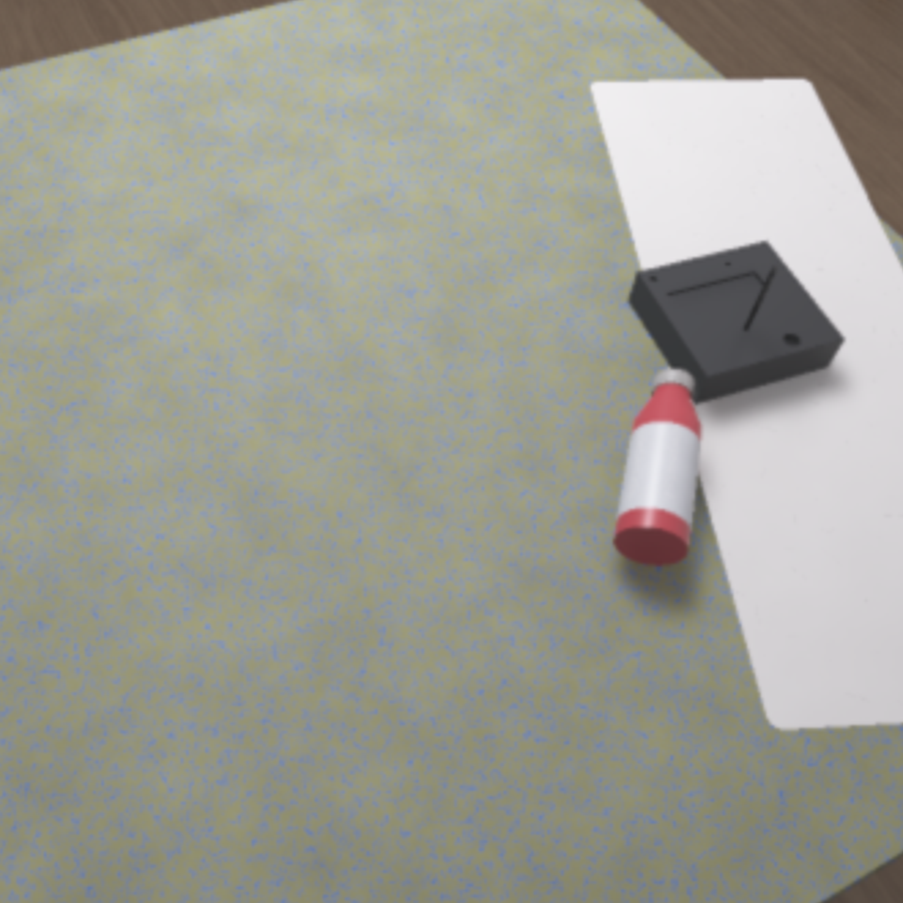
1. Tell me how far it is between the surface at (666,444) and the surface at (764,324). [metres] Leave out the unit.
0.162
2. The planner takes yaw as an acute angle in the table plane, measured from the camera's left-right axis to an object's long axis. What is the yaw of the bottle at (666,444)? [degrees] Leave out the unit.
76
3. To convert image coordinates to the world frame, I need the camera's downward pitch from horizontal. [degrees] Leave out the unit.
55
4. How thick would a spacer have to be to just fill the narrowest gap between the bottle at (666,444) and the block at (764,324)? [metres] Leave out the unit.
0.008
